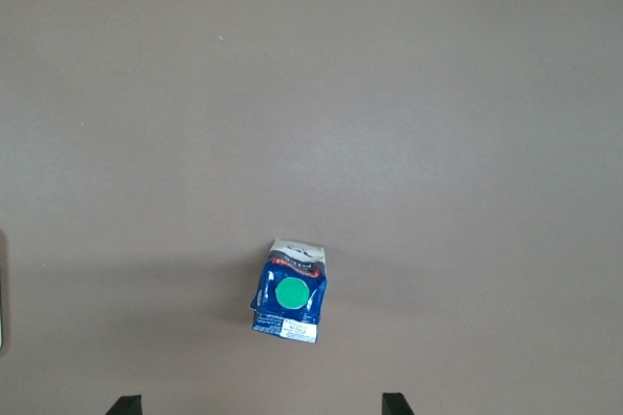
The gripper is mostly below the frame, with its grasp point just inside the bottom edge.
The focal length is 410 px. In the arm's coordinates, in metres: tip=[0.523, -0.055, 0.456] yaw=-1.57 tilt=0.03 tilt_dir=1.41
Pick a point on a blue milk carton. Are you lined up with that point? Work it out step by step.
Blue milk carton: at (285, 304)
Going straight down, the gripper lands at: (284, 282)
Gap right in the picture ≈ 0.001 m
Gap up in the picture ≈ -0.022 m
Picture right, in the arm's axes = (cos(yaw), sin(yaw)) = (cos(-1.57), sin(-1.57)) = (0.001, -1.000)
Picture up, in the arm's axes = (-sin(yaw), cos(yaw)) = (1.000, 0.001)
Move = gap right · picture right + gap up · picture up = 0.001 · (0.001, -1.000) + (-0.022) · (1.000, 0.001) = (-0.022, -0.001) m
Target = tip + move = (0.523, -0.055) + (-0.022, -0.001) = (0.501, -0.056) m
Distance to move = √((-0.022)² + (-0.001)²) = 0.022 m
Lined up (within 0.02 m)? 0.022 ≥ 0.02, so no
